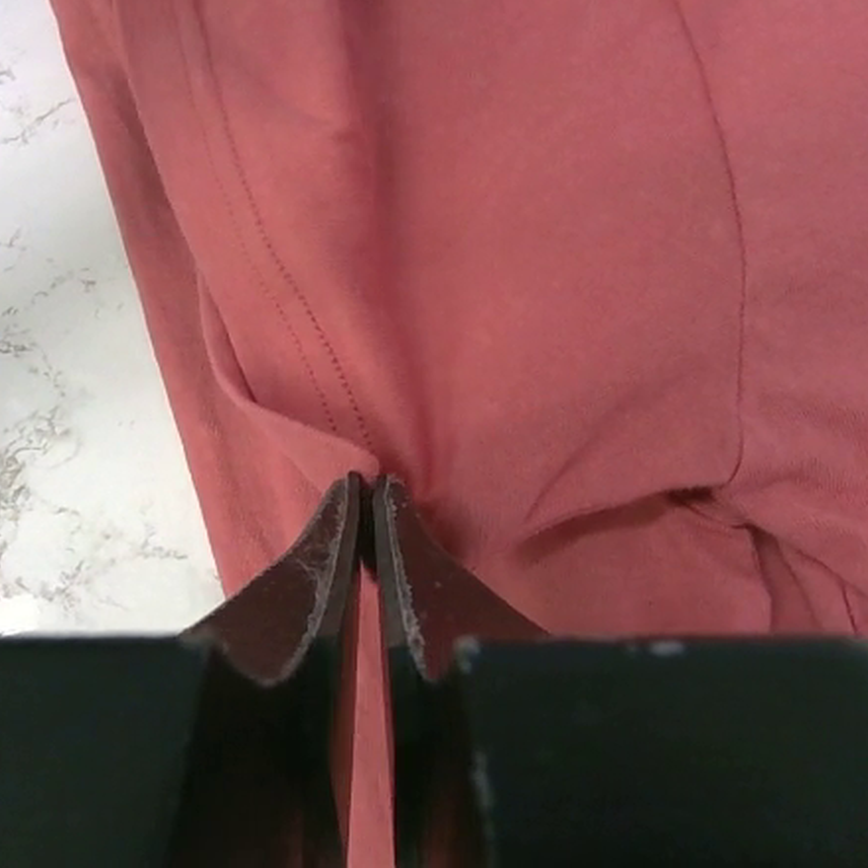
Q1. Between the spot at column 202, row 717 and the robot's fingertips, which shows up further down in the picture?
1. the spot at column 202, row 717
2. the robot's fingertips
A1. 1. the spot at column 202, row 717

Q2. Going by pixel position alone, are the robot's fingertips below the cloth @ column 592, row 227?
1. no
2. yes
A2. 2. yes

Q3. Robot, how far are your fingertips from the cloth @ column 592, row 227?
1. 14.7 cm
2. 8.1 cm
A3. 2. 8.1 cm

